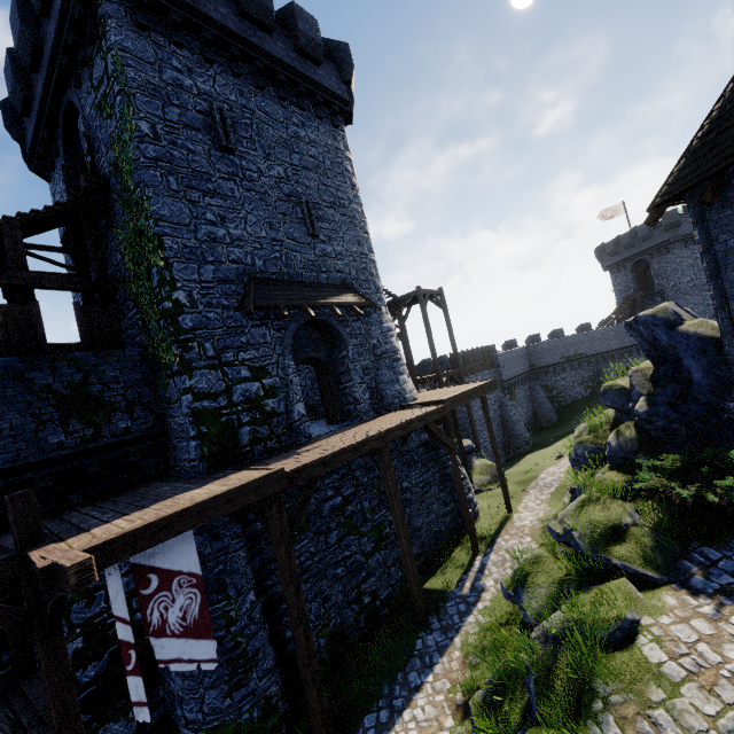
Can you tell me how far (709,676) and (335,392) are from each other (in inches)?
470

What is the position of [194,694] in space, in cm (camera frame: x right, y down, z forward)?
(-373, 708, 793)

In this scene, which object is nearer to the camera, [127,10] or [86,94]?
[127,10]

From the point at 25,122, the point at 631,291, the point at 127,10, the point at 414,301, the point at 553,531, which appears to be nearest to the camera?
the point at 553,531

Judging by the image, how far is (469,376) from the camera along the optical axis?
97.9 feet

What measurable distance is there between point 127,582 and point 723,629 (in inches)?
516

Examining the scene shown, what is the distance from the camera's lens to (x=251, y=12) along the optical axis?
13219 mm

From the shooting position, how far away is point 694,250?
1494 inches

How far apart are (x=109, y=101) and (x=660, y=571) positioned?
18.2 m

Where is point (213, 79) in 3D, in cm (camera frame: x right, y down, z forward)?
(-518, -972, 1241)

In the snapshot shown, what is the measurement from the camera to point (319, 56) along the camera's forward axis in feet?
51.4

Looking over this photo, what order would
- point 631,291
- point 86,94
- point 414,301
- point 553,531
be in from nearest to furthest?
point 553,531 → point 86,94 → point 414,301 → point 631,291

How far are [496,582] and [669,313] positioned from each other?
10.1 metres

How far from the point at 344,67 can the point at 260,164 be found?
8.20m

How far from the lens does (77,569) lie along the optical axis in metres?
4.85

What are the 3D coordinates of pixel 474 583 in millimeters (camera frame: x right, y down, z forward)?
(3566, 7188, 12203)

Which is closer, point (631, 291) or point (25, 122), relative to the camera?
point (25, 122)

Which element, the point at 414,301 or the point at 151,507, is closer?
the point at 151,507

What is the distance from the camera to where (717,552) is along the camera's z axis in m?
7.20

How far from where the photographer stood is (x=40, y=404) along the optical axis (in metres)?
9.06

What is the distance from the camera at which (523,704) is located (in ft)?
20.7

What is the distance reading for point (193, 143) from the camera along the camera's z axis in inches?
448

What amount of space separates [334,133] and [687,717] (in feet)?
66.3
